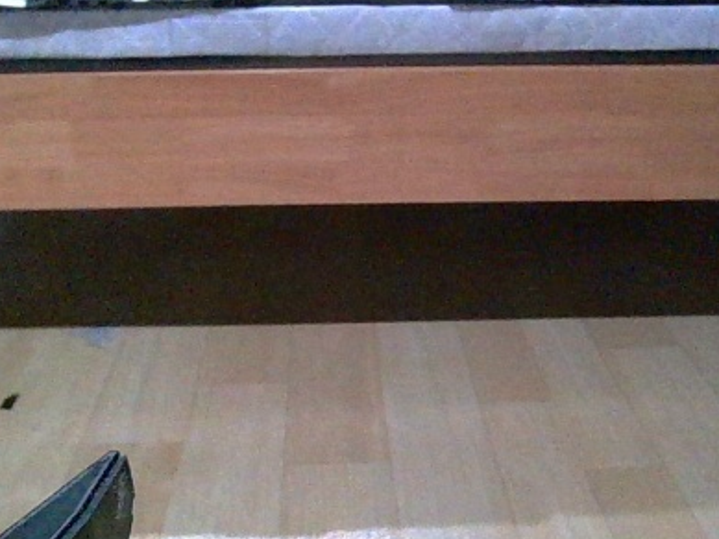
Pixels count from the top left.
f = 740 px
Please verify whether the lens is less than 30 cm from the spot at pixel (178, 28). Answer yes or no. No
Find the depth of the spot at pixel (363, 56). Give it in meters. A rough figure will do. ~0.86 m
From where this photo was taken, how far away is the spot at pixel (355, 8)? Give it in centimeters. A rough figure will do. ~85 cm
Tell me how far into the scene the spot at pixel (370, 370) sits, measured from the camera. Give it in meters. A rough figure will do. ~1.02 m
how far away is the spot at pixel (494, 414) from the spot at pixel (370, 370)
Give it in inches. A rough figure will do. ~7 in
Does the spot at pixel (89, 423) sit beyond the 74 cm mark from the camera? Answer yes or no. Yes
